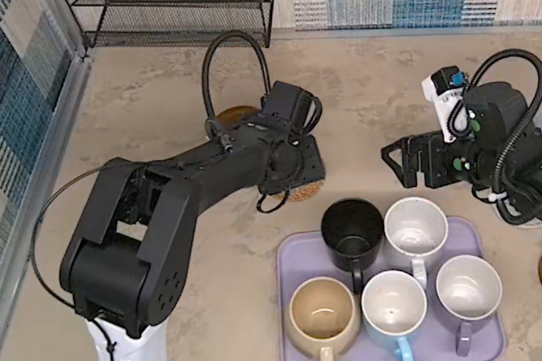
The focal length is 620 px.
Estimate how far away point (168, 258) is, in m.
0.521
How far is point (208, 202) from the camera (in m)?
0.615
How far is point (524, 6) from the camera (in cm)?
123.6
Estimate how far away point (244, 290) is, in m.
0.900
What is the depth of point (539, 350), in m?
0.848
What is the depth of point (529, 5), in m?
1.234
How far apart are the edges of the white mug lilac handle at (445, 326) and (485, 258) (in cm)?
10.6
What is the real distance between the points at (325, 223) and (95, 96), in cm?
54.8
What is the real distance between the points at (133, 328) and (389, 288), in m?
0.373
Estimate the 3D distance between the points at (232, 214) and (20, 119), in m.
0.411
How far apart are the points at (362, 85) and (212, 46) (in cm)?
36.1
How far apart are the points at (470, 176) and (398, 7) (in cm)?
56.5
